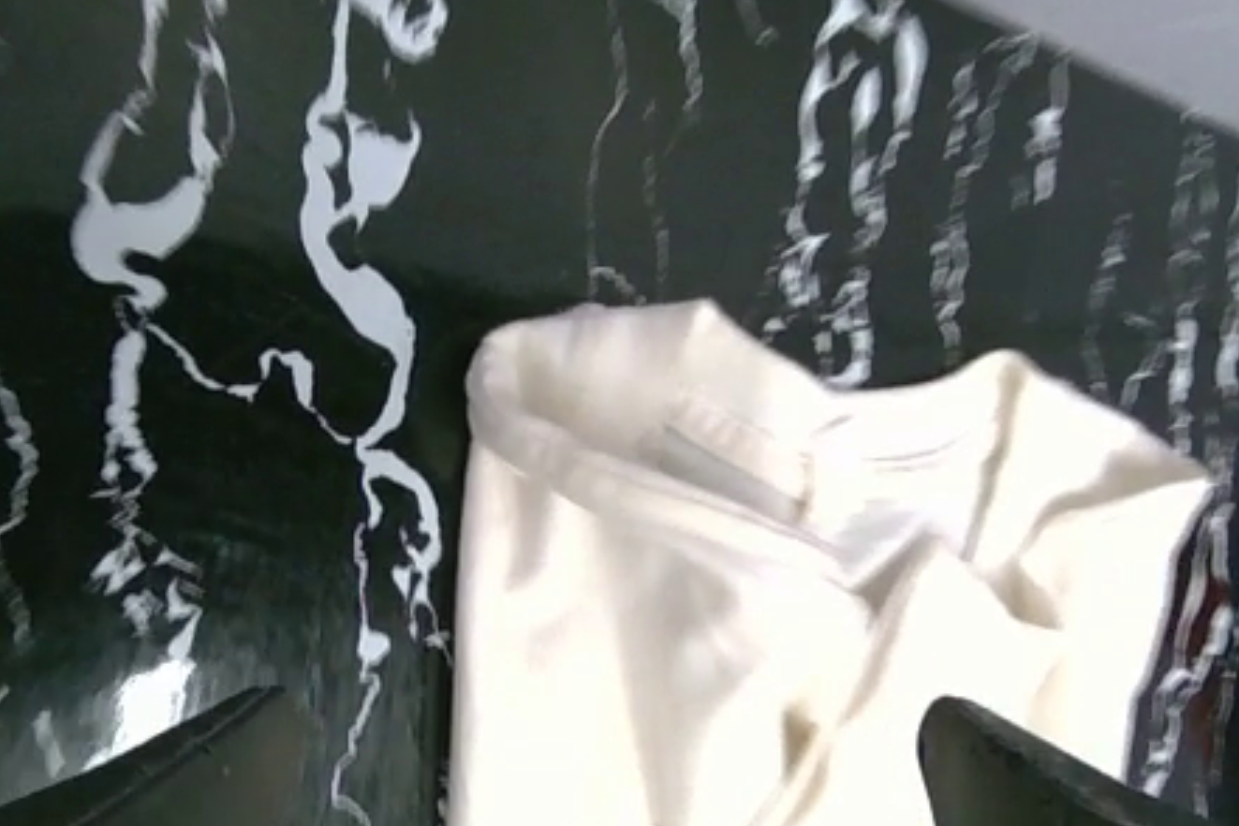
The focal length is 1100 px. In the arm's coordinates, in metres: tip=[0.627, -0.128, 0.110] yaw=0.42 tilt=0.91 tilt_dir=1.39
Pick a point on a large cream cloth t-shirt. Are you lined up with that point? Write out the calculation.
Large cream cloth t-shirt: pixel (734, 563)
Where the gripper would land if lowered vertically: (339, 604)
Offset right in the image ≈ 0.073 m
Offset up in the image ≈ 0.008 m
Image right, in the arm's axes = (cos(yaw), sin(yaw)) = (cos(0.42), sin(0.42)) = (0.913, 0.408)
Image up, in the arm's axes = (-sin(yaw), cos(yaw)) = (-0.408, 0.913)
Move = offset right · image right + offset up · image up = 0.073 · (0.913, 0.408) + 0.008 · (-0.408, 0.913) = (0.063, 0.037) m
New position = tip + move = (0.627, -0.128) + (0.063, 0.037) = (0.690, -0.091) m
Distance to move = √(0.063² + 0.037²) = 0.073 m
Lined up (within 0.02 m)? 0.073 ≥ 0.02, so no
